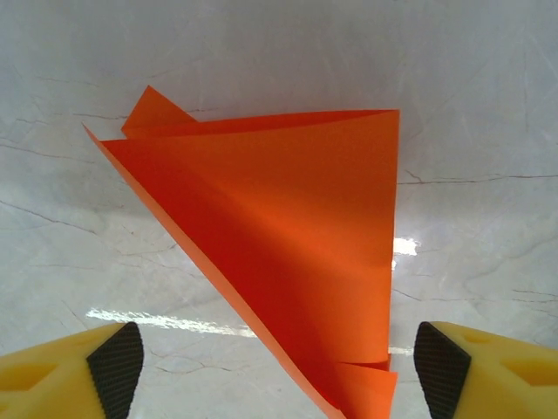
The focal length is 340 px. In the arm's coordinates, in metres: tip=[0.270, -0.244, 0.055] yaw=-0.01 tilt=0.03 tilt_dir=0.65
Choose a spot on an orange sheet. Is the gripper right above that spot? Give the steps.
Orange sheet: at (277, 202)
Where the gripper would land: (273, 278)
Error right in the image ≈ 0.001 m
Error up in the image ≈ 0.028 m
Image right, in the arm's axes = (cos(yaw), sin(yaw)) = (cos(-0.01), sin(-0.01)) = (1.000, -0.010)
Image up, in the arm's axes = (-sin(yaw), cos(yaw)) = (0.010, 1.000)
Move = error right × image right + error up × image up = 0.001 × (1.000, -0.010) + 0.028 × (0.010, 1.000) = (0.001, 0.028) m
Target = tip + move = (0.270, -0.244) + (0.001, 0.028) = (0.271, -0.216) m
Length of the move = √(0.001² + 0.028²) = 0.028 m
Lined up (within 0.02 m)? 0.028 ≥ 0.02, so no
